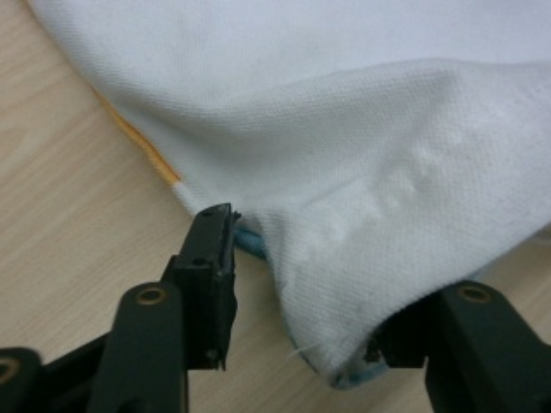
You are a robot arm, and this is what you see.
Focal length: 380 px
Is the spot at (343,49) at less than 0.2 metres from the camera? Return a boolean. True
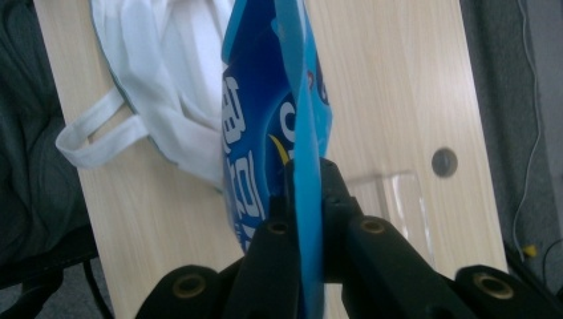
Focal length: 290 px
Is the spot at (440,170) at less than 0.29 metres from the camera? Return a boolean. False
